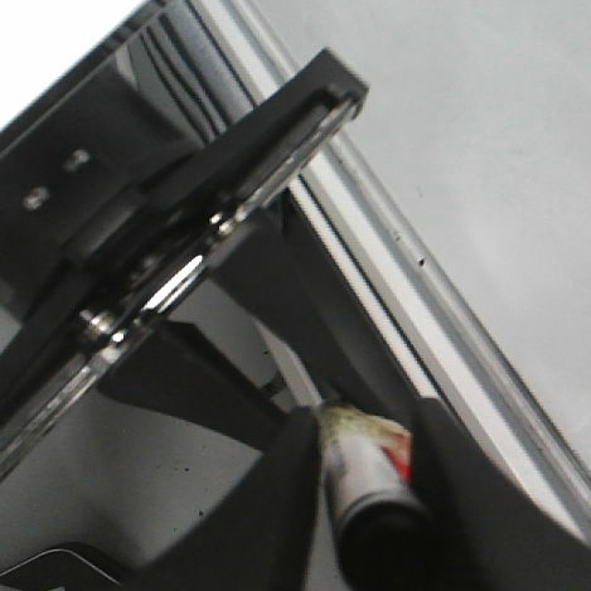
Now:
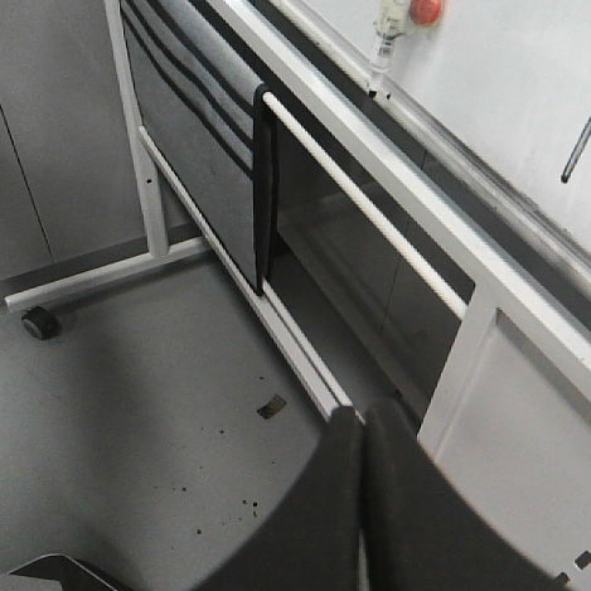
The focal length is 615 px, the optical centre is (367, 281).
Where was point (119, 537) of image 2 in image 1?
[122, 517]
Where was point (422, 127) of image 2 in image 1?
[459, 317]
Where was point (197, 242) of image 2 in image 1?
hidden
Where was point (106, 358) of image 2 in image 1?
hidden
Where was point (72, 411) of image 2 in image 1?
hidden
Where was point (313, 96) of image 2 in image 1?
[331, 205]
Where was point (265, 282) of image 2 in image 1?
hidden
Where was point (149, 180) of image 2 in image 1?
hidden
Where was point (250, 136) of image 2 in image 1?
hidden
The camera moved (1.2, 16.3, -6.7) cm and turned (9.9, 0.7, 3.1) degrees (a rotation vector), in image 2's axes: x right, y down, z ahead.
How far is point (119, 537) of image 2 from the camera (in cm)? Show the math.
Match in image 1: (122, 517)
Lens distortion: small
With the camera's turn undone = (122, 517) rotated by (-9.9, -0.7, -3.1) degrees = (108, 666)
Shift in y = 666 - 537 = 129 px
Pixels from centre = 666 - 281 = 385 px
Depth = (focal length * move down - pixels from centre * move ahead) / shift = (615 * 16.3 - 385 * (-6.7)) / 129 = (10024.5 - (-2579.5)) / 129 = 12604 / 129 = 97.7 cm
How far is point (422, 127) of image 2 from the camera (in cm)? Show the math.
Match in image 1: (459, 317)
Lens distortion: small
With the camera's turn undone = (459, 317) rotated by (-9.9, -0.7, -3.1) degrees = (458, 421)
Shift in y = 421 - 127 = 294 px
Pixels from centre = 421 - 281 = 140 px
Depth = (focal length * move down - pixels from centre * move ahead) / shift = (615 * 16.3 - 140 * (-6.7)) / 294 = (10024.5 - (-938)) / 294 = 10962.5 / 294 = 37.3 cm
